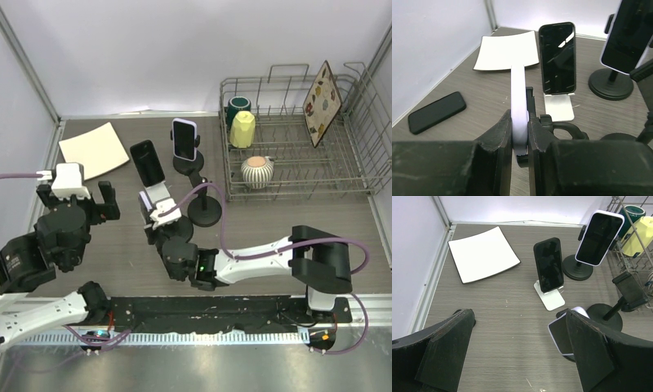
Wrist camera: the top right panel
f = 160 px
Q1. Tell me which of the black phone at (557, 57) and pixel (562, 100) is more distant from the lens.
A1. pixel (562, 100)

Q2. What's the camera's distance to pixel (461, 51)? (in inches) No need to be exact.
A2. 26in

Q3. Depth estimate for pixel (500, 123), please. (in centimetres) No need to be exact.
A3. 11cm

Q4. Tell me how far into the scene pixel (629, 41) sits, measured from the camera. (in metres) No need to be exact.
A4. 0.29m

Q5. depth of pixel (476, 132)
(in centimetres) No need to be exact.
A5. 39cm

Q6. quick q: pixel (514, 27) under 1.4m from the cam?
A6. yes

